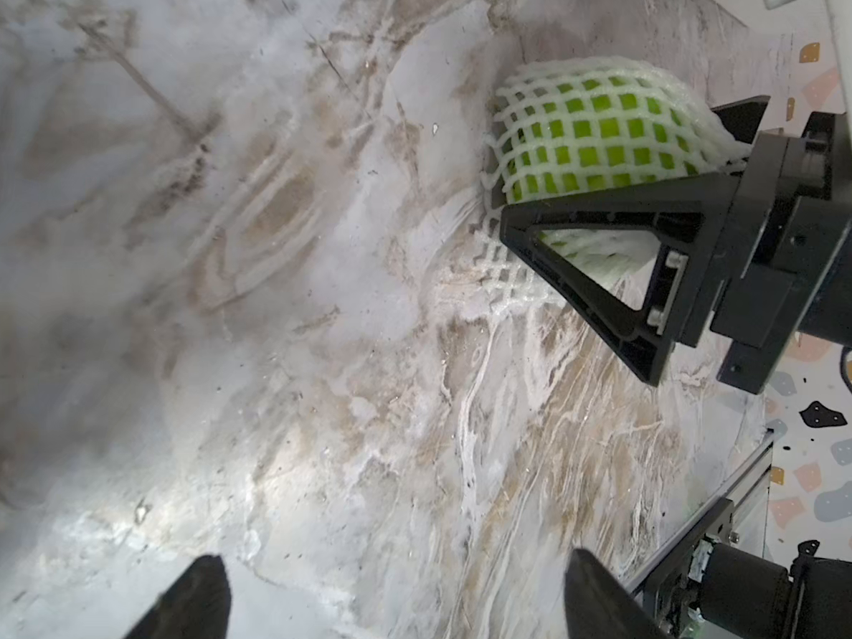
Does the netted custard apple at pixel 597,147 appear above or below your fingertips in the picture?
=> The netted custard apple at pixel 597,147 appears above the fingertips in the picture.
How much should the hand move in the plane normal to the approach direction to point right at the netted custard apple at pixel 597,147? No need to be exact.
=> To center the netted custard apple at pixel 597,147 on the tool axis, the gripper moves 8 centimeters right and 5 centimeters up.
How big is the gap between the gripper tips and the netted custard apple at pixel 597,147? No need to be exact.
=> The fingertips are 16 centimeters from the netted custard apple at pixel 597,147.
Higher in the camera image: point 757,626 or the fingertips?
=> The fingertips are higher in the camera image.
